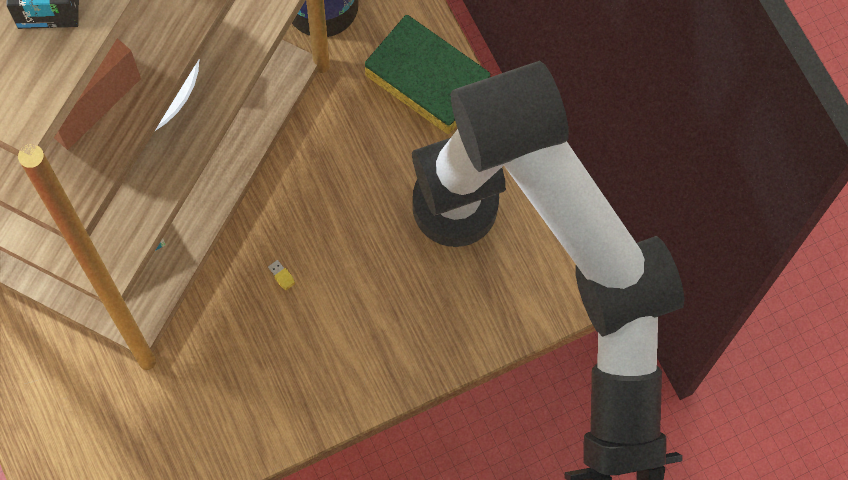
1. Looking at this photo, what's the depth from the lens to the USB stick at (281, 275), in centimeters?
164 centimeters
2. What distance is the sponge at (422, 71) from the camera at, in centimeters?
169 centimeters
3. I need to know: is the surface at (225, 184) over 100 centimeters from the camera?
Yes
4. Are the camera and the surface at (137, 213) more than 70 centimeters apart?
Yes
